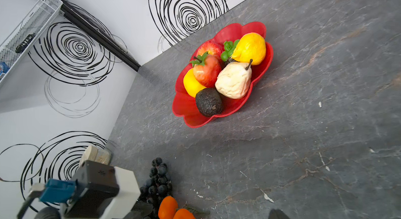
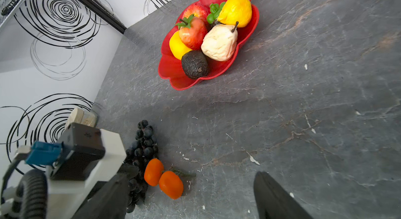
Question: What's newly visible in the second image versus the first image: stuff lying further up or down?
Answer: Down

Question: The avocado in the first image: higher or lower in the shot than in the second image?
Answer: Lower

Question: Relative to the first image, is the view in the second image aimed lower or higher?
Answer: Lower

